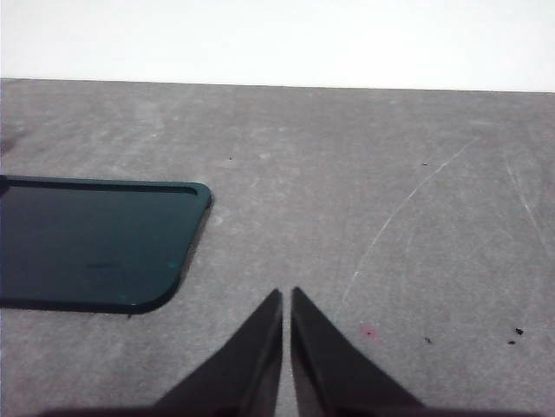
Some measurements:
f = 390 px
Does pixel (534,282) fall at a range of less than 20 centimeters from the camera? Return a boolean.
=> False
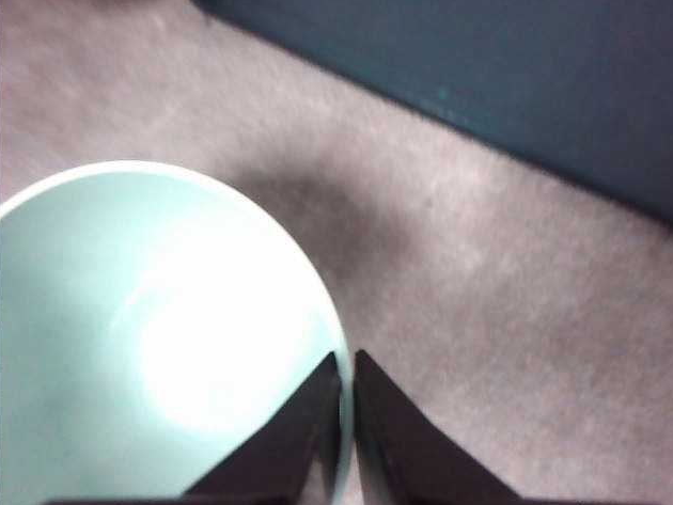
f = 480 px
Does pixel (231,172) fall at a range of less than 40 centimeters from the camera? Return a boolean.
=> True
